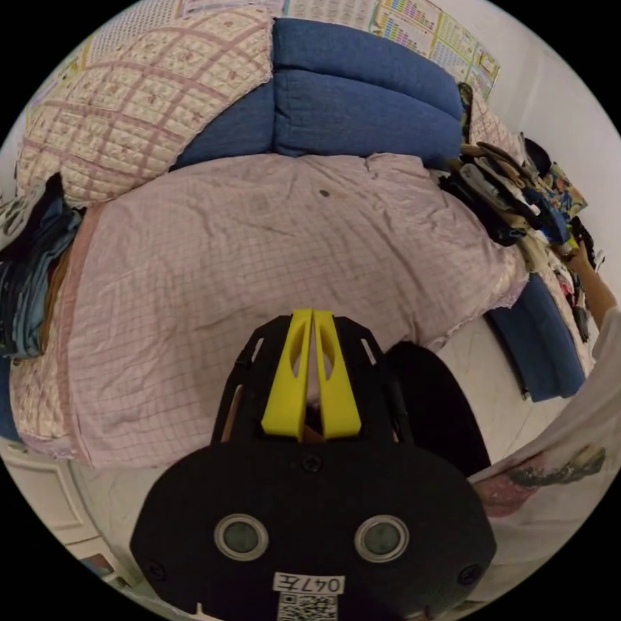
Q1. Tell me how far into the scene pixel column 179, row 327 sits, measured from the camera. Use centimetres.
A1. ~52.4 centimeters

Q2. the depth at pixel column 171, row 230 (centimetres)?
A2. ~68.9 centimeters

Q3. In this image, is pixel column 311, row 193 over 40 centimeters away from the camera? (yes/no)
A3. Yes

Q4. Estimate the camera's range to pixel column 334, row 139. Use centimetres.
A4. ~110.3 centimeters

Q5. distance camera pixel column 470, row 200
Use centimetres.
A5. ~117.6 centimeters

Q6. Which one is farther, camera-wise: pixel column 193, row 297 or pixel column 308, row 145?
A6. Pixel column 308, row 145

